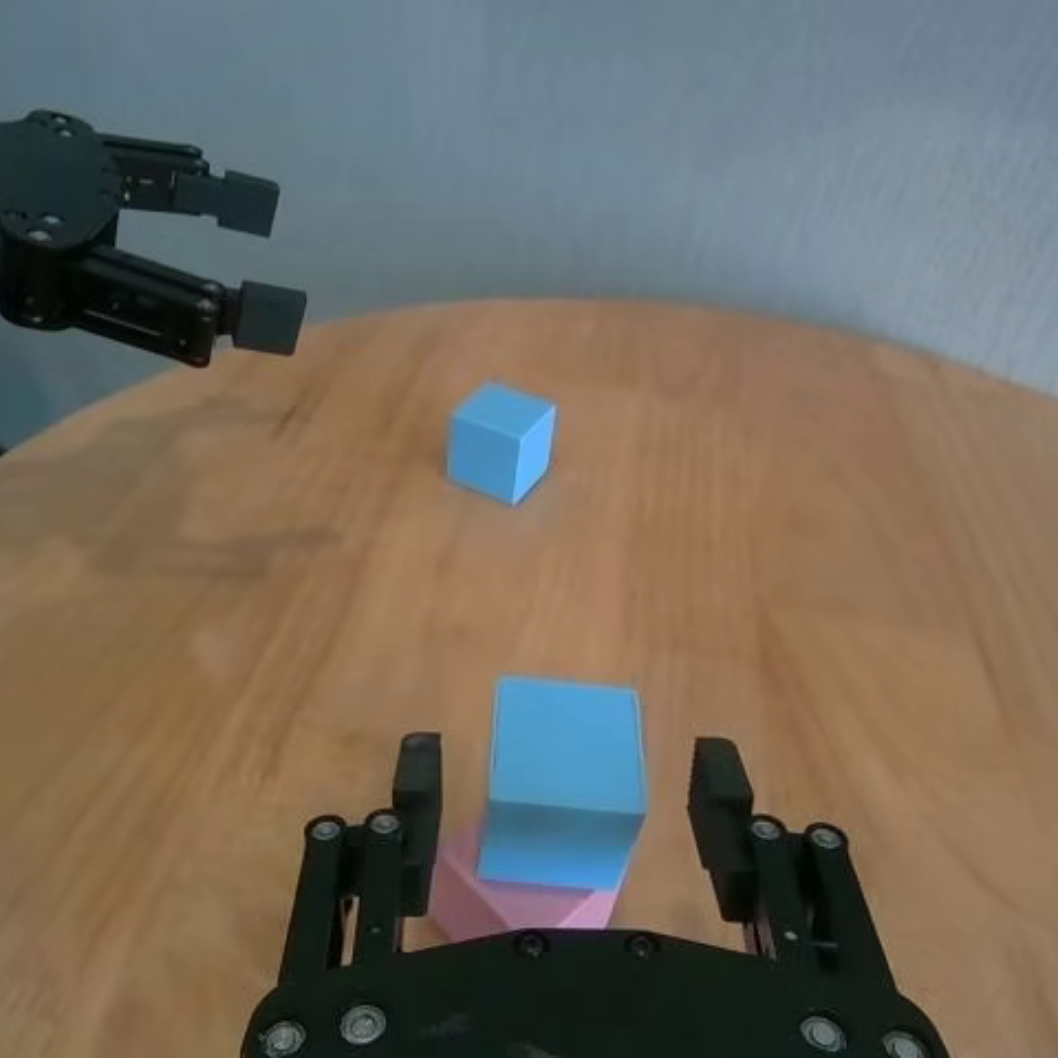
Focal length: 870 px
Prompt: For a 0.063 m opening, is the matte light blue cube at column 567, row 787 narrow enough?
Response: yes

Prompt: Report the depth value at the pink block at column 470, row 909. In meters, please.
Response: 0.183

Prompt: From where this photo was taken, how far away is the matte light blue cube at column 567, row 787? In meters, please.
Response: 0.160

